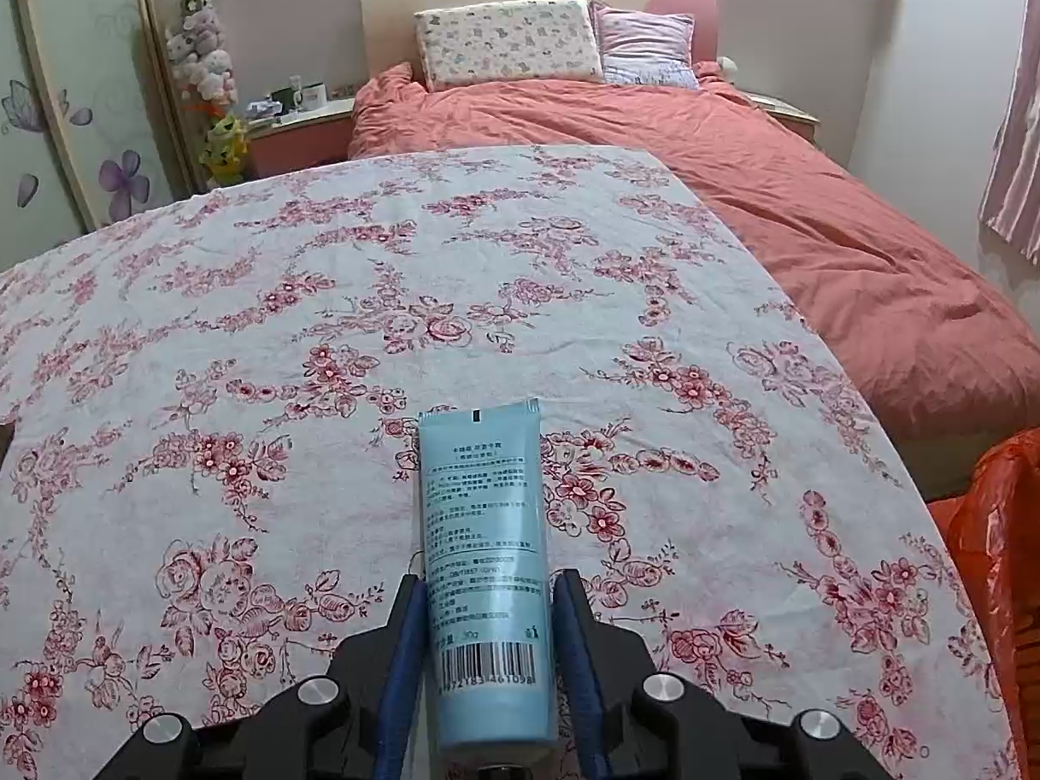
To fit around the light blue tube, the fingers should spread 1.0 inches.
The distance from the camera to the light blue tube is 5.4 inches.
